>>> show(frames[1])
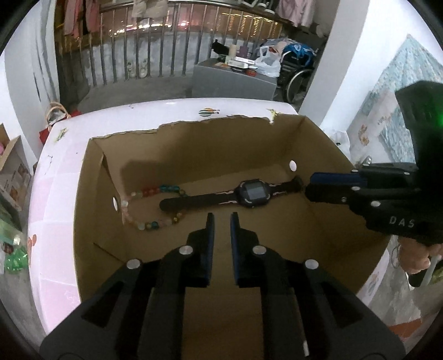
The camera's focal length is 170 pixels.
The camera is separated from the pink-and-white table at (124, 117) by 0.342 metres.
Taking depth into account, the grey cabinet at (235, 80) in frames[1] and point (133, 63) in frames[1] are 1.476 metres apart.
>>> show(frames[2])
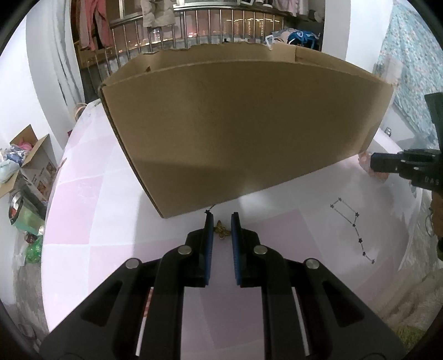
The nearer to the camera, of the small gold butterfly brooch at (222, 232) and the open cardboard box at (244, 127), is the open cardboard box.
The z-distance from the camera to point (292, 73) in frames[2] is 0.074 metres.
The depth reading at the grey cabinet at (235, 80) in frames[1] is 0.945 metres.
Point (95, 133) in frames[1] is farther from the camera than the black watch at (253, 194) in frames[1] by 0.052 metres.
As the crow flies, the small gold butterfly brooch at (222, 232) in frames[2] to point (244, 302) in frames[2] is 0.057 metres.
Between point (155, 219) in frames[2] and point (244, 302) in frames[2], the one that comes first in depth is point (244, 302) in frames[2].
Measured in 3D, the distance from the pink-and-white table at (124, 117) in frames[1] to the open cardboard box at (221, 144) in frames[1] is 0.286 metres.
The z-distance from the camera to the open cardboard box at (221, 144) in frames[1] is 0.218 metres.
